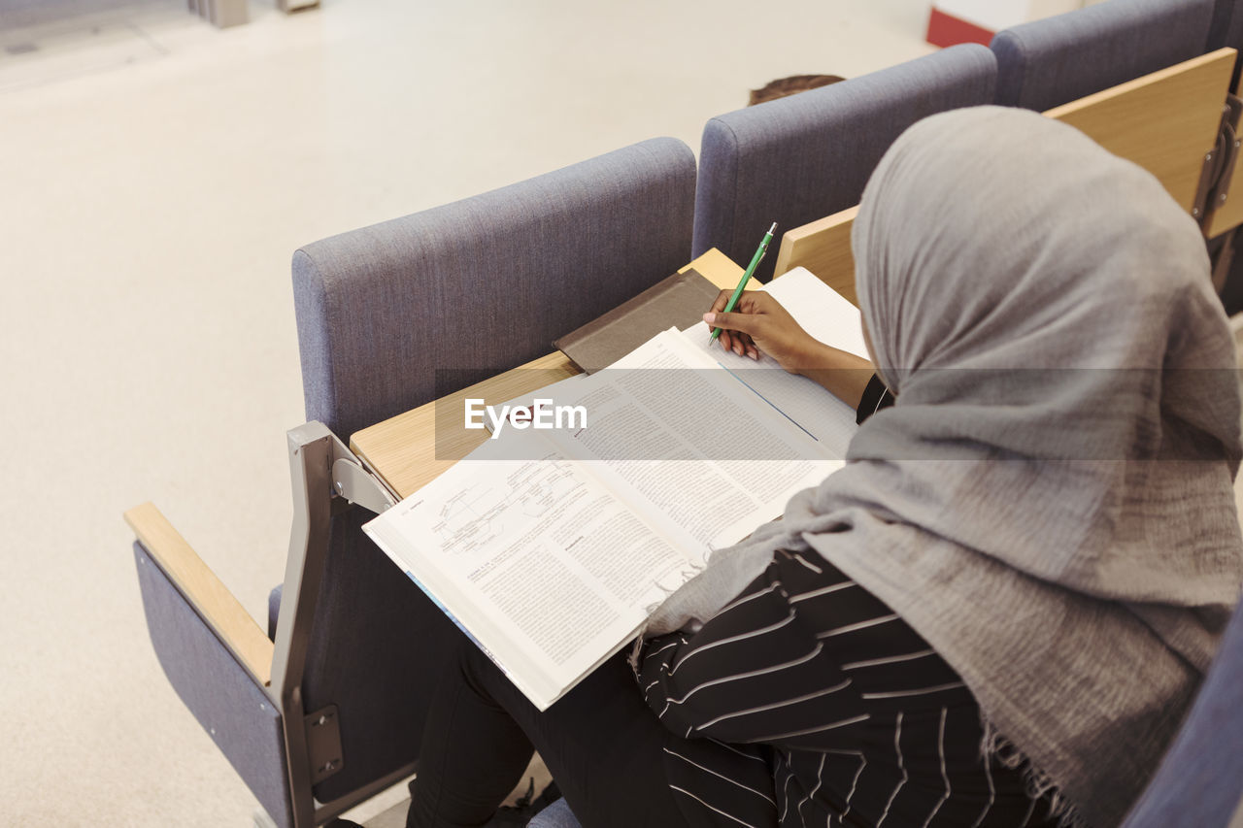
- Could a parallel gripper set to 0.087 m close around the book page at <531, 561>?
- no
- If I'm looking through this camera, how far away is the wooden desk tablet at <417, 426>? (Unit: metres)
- I'd estimate 1.84 m.
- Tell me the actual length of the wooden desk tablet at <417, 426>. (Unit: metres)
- close to 0.46 m
